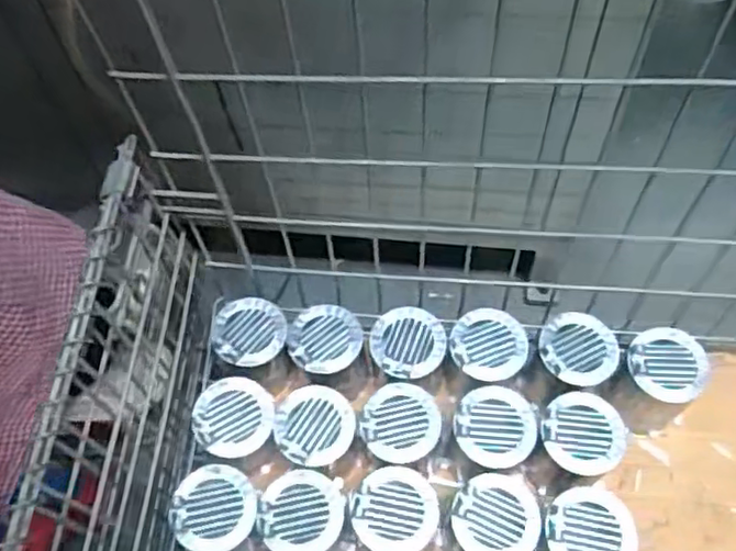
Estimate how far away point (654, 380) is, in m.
0.760
